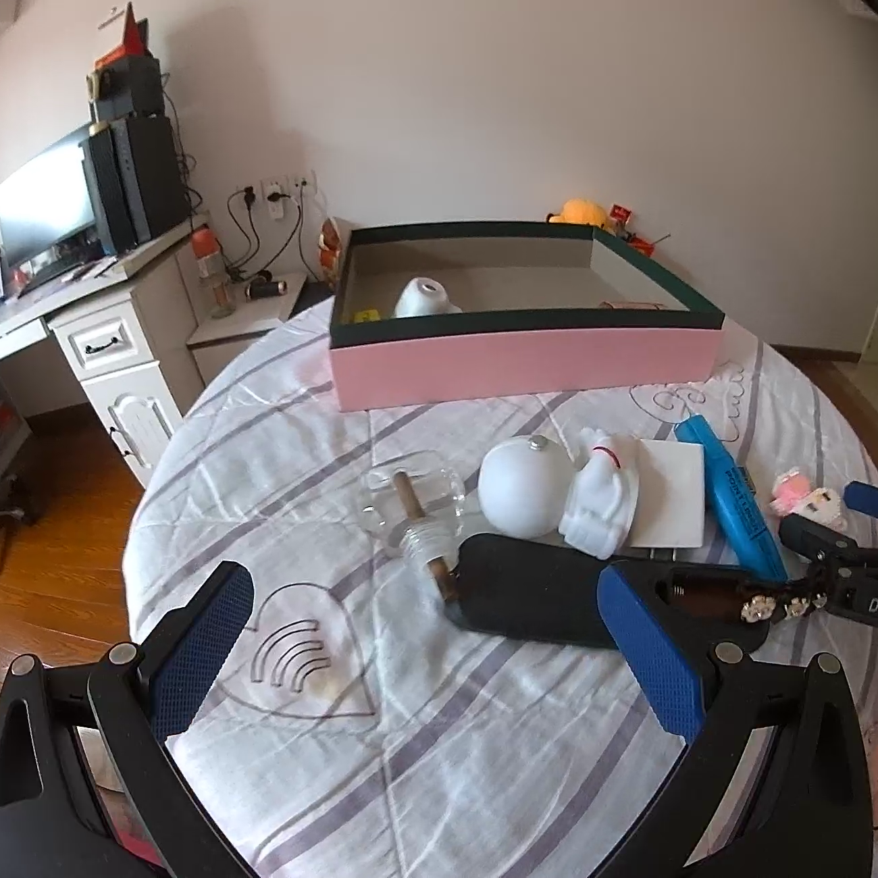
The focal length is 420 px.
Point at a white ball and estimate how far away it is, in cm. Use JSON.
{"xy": [527, 473], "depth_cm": 15.8}
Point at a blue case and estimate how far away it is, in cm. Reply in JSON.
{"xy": [729, 498], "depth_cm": 16.0}
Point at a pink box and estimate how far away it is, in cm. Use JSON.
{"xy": [579, 279], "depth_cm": 40.6}
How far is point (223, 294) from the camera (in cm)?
101.1
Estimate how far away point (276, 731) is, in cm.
11.9
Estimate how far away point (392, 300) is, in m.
0.357
